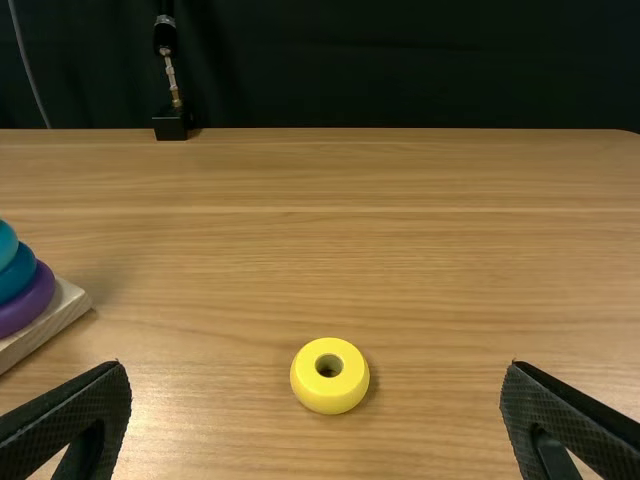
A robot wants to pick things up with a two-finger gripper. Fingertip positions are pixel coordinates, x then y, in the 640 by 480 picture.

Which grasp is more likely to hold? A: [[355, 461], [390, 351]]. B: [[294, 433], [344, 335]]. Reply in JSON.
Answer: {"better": "B", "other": "slips"}

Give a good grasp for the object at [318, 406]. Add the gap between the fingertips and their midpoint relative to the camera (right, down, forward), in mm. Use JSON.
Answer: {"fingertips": [[274, 380], [384, 385]], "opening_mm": 70, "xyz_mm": [10, 90, 247]}

